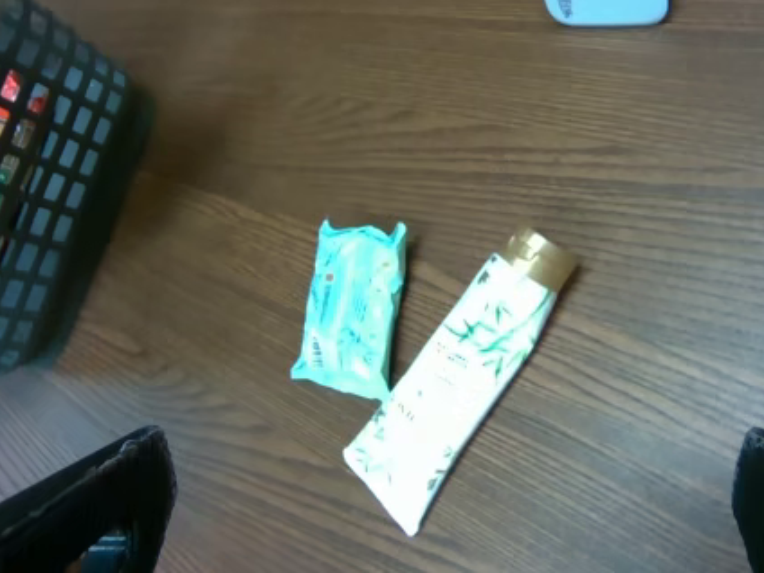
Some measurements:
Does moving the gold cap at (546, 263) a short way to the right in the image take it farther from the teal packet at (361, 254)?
Yes.
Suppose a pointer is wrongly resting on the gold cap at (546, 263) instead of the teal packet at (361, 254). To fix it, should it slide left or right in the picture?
Left.
